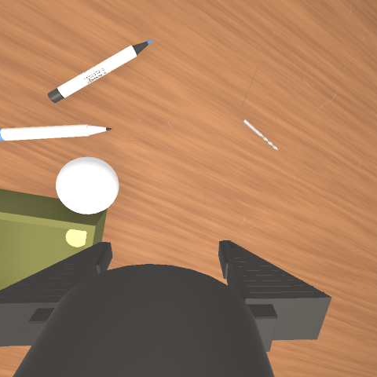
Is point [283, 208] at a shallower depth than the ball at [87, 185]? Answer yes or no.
no
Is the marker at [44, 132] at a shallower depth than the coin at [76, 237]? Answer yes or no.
yes
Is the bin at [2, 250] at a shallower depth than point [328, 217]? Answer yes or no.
yes
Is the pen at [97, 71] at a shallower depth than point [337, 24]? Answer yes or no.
yes
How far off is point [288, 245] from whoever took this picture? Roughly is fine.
Close to 32 cm.
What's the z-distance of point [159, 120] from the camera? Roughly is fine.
25 cm from the camera.
